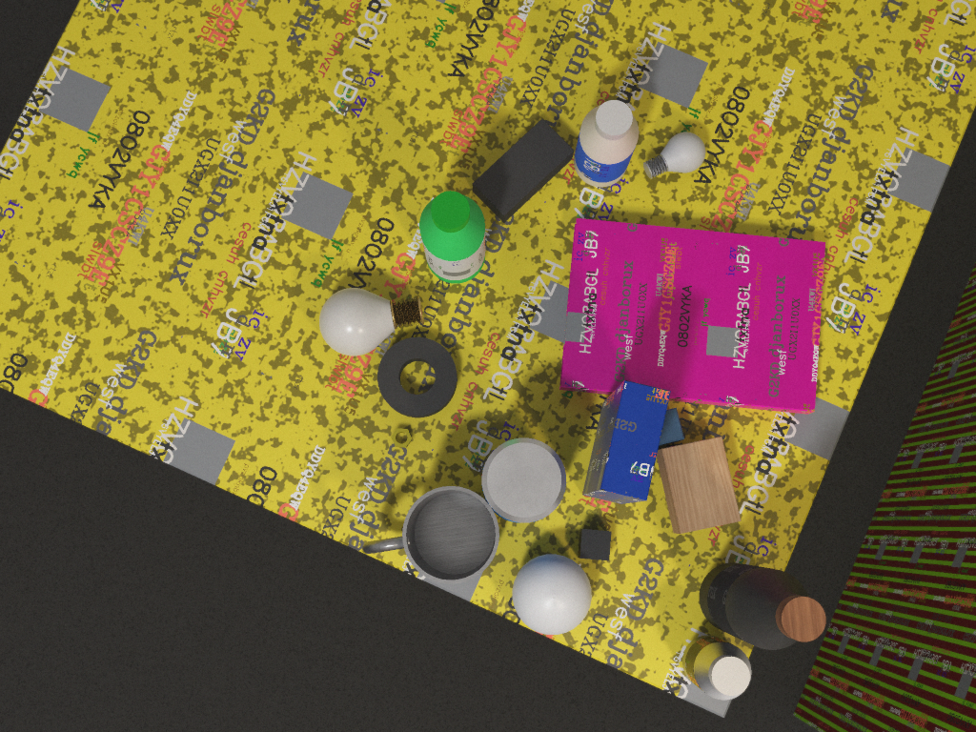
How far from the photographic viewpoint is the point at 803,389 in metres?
1.031

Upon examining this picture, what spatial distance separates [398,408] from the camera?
1032 mm

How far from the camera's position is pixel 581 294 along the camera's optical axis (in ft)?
3.419

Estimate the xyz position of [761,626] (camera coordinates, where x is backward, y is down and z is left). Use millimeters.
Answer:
(-860, 189, -198)

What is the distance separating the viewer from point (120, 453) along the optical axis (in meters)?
1.949

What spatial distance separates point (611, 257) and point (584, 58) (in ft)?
0.638

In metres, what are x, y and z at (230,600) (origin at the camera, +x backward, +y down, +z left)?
(-1.918, 0.379, 0.416)

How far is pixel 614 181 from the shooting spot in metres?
1.069

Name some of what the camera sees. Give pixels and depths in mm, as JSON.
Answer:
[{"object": "bottle", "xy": [453, 236], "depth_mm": 937}]

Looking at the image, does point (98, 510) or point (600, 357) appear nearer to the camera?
point (600, 357)

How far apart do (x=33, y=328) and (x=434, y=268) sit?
1.192 ft

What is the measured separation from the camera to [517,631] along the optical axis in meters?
1.912

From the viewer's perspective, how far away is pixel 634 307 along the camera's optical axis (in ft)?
3.414

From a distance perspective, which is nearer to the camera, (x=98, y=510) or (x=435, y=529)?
(x=435, y=529)

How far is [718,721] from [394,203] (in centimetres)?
117.5

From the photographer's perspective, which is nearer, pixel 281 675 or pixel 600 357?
pixel 600 357

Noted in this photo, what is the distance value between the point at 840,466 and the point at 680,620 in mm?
1008

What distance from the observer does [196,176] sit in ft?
3.540
